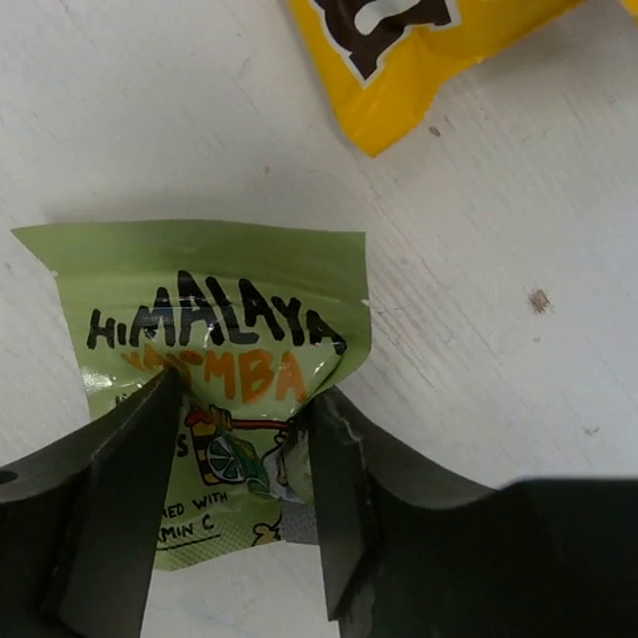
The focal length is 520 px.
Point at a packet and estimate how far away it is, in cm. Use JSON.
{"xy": [251, 309], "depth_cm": 12.5}
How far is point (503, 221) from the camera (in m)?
0.140
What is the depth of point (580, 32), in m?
0.130
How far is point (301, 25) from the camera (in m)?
0.118
